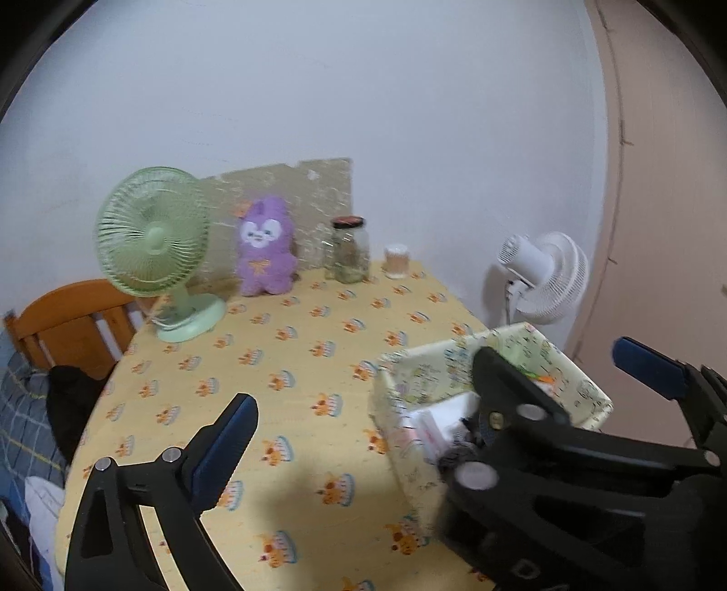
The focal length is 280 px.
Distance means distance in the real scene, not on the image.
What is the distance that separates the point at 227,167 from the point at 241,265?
24.4 centimetres

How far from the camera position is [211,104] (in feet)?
1.399

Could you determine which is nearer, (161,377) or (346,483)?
(346,483)

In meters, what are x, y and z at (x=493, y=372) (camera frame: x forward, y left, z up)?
(0.089, -0.044, -0.019)

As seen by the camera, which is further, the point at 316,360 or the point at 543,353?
the point at 316,360

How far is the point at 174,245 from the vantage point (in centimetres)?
35.4

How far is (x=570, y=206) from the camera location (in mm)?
792

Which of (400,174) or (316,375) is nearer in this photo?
(316,375)

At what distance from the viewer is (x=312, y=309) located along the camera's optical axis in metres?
0.536

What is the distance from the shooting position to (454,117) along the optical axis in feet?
1.894

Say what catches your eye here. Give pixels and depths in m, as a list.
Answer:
- yellow table [281, 364]: 0.401 m
- pale printed fabric box [408, 454]: 0.184 m
- purple plush toy [265, 247]: 0.553 m

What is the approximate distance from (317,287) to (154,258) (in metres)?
0.361

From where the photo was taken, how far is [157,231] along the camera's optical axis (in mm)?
318

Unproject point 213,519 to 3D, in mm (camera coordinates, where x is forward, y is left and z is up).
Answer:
(193, 153, -201)

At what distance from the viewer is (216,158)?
0.503 m

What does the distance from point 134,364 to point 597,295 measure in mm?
1552

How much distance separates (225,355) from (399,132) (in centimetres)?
62.9

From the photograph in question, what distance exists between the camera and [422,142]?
0.605 meters
